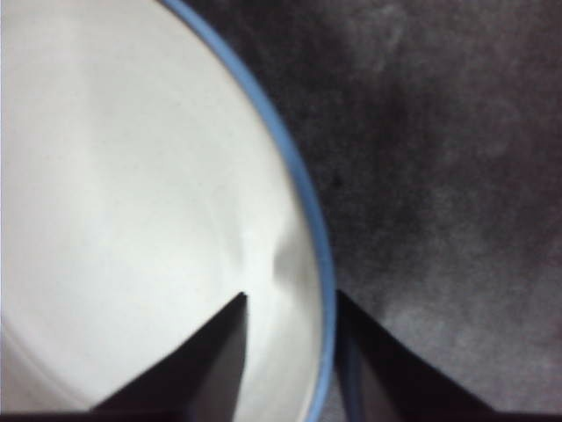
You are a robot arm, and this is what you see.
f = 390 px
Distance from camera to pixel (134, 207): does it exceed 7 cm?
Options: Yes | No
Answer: Yes
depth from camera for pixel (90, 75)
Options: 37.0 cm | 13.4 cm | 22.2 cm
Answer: 13.4 cm
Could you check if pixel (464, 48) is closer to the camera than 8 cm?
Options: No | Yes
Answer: No
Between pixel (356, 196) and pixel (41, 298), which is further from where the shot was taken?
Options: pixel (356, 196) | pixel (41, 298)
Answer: pixel (41, 298)
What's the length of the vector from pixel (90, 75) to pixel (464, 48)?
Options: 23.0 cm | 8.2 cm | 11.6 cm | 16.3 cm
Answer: 11.6 cm
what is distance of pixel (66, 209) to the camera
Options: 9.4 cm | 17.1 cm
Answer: 17.1 cm
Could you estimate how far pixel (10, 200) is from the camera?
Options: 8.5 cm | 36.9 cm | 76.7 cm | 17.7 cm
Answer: 17.7 cm
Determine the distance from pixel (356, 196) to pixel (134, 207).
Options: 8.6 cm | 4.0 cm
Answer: 8.6 cm
